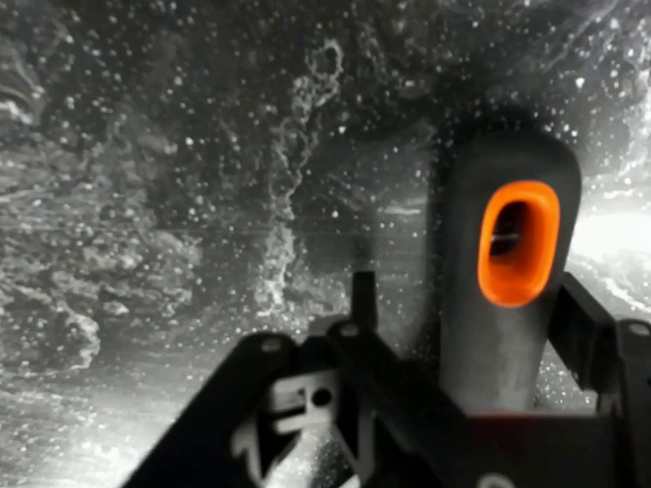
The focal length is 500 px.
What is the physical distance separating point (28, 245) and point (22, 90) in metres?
0.054

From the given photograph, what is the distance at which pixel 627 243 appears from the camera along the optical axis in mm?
161

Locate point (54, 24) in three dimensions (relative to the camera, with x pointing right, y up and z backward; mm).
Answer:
(-70, 57, -137)

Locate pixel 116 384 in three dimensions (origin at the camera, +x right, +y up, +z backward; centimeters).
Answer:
(-8.5, -5.8, -21.2)

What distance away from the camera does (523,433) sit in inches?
3.46

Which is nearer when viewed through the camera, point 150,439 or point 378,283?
point 378,283

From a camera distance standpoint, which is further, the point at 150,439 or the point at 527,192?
the point at 150,439

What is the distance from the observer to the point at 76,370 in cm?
20.9

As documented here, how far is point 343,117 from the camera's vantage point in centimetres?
14.5

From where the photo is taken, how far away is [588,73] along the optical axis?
0.133m

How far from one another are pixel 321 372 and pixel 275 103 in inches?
3.01

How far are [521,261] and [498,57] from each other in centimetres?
5.8

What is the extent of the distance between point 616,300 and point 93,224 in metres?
0.184

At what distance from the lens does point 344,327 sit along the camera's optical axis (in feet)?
0.403

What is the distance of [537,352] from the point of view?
0.502 ft

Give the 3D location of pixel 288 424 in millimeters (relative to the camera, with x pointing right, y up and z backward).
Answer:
(-8, -42, -118)

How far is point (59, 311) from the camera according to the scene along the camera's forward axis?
0.192 meters

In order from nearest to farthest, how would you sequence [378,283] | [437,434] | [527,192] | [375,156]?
[437,434]
[527,192]
[375,156]
[378,283]

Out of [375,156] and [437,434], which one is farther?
[375,156]

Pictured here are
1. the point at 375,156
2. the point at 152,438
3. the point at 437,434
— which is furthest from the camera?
the point at 152,438

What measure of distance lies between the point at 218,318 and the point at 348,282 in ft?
0.170

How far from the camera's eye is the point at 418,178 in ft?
0.503

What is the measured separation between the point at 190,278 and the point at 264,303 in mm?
27
